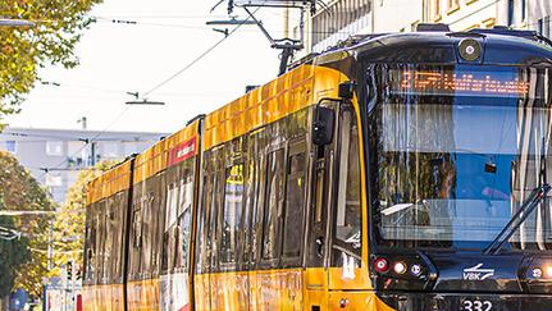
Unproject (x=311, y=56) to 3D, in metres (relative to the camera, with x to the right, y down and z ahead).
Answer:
(0.38, -1.03, 20.02)

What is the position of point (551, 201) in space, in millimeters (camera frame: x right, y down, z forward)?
(2625, 439, 18099)

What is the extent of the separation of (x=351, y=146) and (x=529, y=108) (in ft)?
5.82

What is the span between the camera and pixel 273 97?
21.3 metres

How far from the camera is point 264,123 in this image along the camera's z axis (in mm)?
21606

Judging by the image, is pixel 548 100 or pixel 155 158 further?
pixel 155 158

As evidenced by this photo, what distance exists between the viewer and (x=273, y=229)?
20.5 m

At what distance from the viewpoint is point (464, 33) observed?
1861 cm

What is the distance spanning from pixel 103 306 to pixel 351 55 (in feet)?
62.5

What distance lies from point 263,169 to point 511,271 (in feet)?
15.0

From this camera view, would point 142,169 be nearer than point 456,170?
No

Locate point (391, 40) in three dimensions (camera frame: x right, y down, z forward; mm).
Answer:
(1113, -1114, 18437)

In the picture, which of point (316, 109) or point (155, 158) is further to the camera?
point (155, 158)

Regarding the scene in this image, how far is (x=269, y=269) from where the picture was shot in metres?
20.5

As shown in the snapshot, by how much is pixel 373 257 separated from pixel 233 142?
602cm

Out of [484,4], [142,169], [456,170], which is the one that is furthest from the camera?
[484,4]

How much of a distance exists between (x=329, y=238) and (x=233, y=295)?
431 centimetres

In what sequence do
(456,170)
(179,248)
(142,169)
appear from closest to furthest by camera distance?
(456,170) → (179,248) → (142,169)

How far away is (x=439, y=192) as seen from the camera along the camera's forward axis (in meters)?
17.9

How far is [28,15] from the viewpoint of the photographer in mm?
44661

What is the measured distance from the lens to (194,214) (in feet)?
84.3

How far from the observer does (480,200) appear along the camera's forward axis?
17.9 meters

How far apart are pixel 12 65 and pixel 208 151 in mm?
25396
